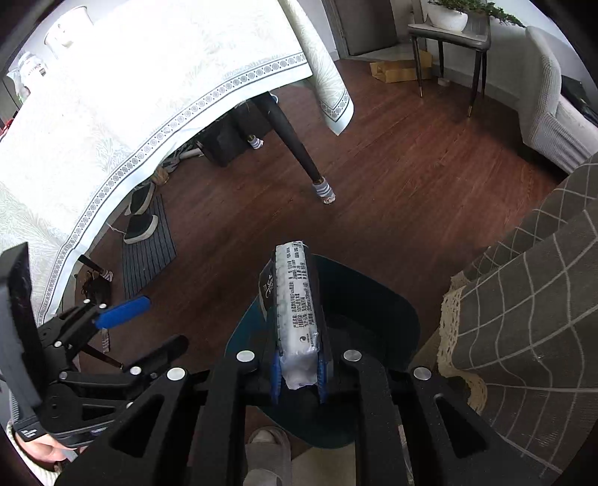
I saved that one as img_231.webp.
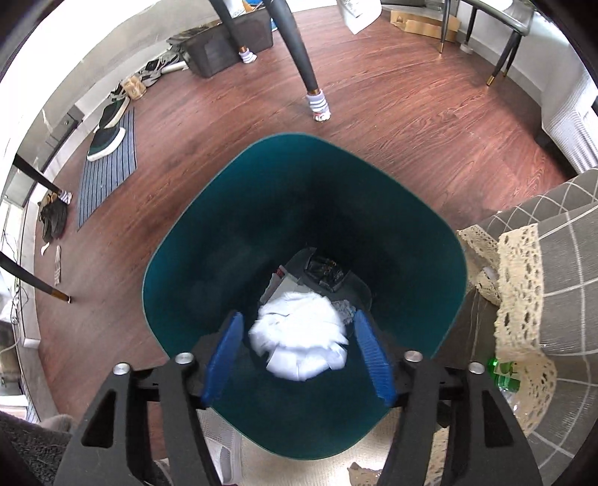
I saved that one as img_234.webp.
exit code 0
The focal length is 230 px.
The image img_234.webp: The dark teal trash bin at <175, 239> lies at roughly 18.2 centimetres from the camera.
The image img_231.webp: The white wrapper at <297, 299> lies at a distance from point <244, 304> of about 57.9 centimetres.
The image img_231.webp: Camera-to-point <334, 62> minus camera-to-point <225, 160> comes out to 47.6 centimetres.
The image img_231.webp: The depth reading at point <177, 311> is 70.4 centimetres.
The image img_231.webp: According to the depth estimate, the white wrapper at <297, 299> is 10.1 centimetres from the camera.
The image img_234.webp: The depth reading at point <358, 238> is 29.1 centimetres.
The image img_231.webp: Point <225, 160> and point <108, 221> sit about 106.1 centimetres from each other.
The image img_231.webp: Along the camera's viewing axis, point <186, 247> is 83.7 centimetres out.
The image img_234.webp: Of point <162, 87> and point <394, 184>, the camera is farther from point <162, 87>.
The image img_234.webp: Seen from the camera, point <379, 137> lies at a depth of 50.9 centimetres.
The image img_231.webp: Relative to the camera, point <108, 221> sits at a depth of 122.7 centimetres.
